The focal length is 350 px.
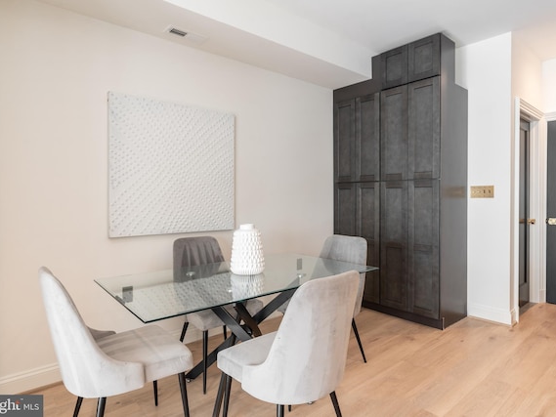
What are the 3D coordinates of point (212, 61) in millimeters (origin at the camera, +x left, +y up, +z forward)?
(569, 1286, 3100)

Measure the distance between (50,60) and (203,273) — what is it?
1.72 metres

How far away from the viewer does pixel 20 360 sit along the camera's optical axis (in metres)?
2.25

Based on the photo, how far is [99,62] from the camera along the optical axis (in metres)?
2.53

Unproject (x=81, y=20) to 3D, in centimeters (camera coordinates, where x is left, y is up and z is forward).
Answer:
(134, 129, 246)

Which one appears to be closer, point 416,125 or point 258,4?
point 258,4

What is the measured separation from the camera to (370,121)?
3.73 m

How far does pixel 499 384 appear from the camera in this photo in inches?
87.7

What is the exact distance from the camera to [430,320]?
3.23 metres

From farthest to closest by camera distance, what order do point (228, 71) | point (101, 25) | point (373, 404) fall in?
1. point (228, 71)
2. point (101, 25)
3. point (373, 404)

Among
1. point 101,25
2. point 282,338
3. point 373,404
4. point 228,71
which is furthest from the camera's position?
point 228,71

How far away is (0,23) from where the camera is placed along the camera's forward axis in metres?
2.19

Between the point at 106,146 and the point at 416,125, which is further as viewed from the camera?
the point at 416,125

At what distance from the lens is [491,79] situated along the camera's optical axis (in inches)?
131

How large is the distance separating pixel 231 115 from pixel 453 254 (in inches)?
96.9

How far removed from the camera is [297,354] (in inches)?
53.5

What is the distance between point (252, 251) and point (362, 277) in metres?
0.91

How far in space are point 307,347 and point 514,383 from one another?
176cm

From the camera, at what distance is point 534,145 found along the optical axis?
12.5ft

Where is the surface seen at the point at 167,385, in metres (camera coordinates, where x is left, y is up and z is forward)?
(0.72, -1.15, 2.32)

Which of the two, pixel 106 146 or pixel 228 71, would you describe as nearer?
pixel 106 146

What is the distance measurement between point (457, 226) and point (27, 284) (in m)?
3.51

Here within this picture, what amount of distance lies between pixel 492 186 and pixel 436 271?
0.99 meters
